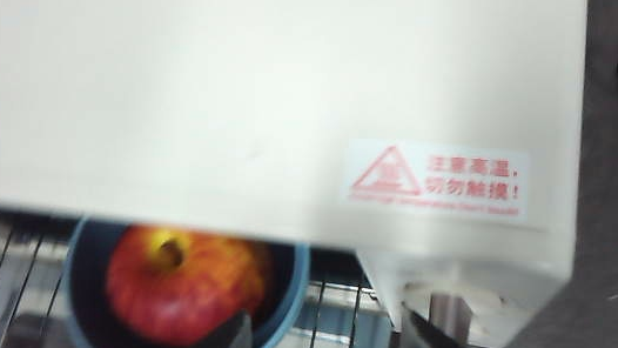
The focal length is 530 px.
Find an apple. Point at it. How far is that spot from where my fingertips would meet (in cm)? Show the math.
Where the fingertips would meet: at (329, 324), depth ~ 13.4 cm
Apple: at (177, 282), depth ~ 23.6 cm
Forward = object depth - fingertip depth = 23.6 - 13.4 = 10.2 cm
Right of the fingertips ~ -6.8 cm
Down from the fingertips ~ 0.1 cm
Distance = sqrt(forward**2 + right**2 + down**2) = sqrt(10.2**2 + (-6.8)**2 + 0.1**2) = 12.3 cm
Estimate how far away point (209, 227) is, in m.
0.166
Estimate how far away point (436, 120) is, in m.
0.162
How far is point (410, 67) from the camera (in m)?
0.170
